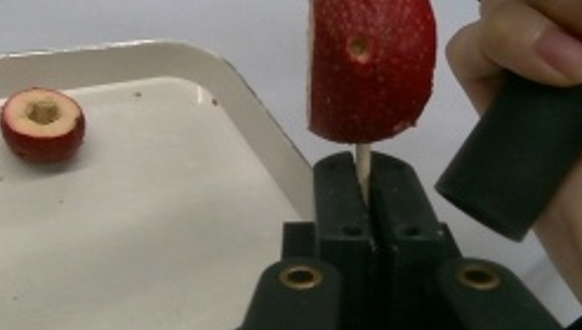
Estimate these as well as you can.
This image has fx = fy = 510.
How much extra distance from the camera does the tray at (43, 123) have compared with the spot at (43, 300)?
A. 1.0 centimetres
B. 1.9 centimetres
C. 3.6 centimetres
C
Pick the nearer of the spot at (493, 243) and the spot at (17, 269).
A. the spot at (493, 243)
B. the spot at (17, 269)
B
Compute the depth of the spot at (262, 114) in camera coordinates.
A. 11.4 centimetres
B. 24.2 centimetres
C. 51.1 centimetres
B
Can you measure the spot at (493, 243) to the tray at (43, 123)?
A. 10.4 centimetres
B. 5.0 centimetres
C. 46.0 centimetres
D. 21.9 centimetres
D
